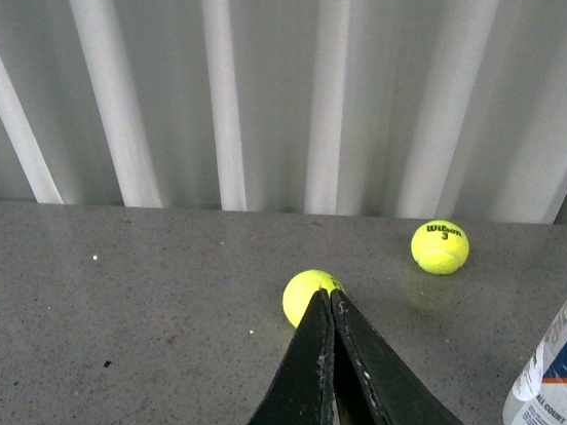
Q1. Point 334,359 or point 542,422: which one is farther away from the camera?
A1. Point 542,422.

Q2. In this image, is point 515,282 over 200 millimetres away from the camera? Write 1 for yes and 0 for no.
A2. 1

Q3. Who's farther from the camera here, point 73,189 or point 559,327?
A3. Point 73,189.

Q4. Compute the depth of point 187,346 in camera coordinates. A rough figure will do.
A4. 418 millimetres.

Q5. distance from camera to point 406,244? A rough figure will do.
A5. 581 millimetres.

Q6. I'm wondering how far point 406,244 is from point 542,422. A rough figure will do.
A6. 302 millimetres.

